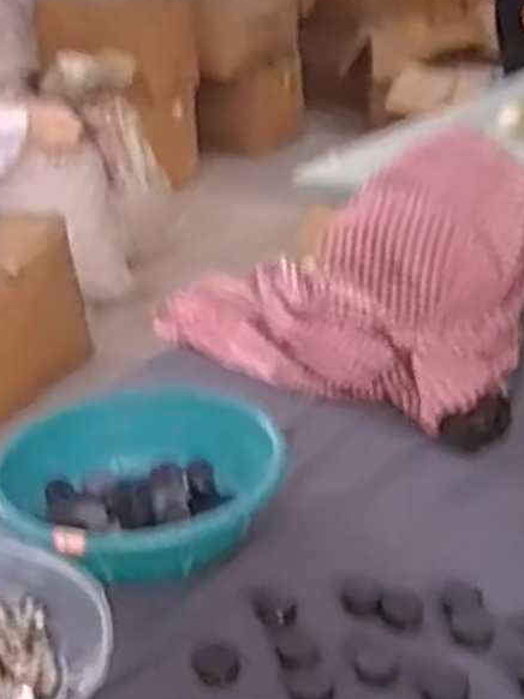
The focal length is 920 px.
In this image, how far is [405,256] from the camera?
3.497 feet

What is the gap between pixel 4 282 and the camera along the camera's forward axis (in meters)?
1.935

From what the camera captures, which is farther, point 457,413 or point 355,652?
point 457,413

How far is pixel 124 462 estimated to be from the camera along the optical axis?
914 millimetres

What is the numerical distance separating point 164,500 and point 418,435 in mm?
277

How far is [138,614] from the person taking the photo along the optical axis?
0.717m

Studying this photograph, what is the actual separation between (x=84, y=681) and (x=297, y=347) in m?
0.484

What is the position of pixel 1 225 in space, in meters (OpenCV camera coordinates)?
(-0.628, -0.293, 2.249)

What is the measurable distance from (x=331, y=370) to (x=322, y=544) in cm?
28.1

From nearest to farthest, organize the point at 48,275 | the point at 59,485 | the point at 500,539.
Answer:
the point at 500,539 → the point at 59,485 → the point at 48,275

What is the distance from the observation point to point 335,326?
1022 millimetres

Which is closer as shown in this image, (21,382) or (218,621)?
(218,621)

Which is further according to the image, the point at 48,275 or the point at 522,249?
the point at 48,275

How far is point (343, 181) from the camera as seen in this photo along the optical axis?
119.1cm

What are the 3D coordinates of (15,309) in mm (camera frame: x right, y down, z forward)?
(-534, -82, 1996)

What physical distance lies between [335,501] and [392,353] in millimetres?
220

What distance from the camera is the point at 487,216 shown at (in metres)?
1.053

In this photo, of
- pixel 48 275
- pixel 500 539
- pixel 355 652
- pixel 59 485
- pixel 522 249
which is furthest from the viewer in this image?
pixel 48 275

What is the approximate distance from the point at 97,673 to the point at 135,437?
330mm

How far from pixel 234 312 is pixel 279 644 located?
54.2 centimetres

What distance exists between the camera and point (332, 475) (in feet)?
2.925

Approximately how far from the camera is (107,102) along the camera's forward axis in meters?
2.843

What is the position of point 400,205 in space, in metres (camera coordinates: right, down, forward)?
(0.159, -0.161, 1.079)
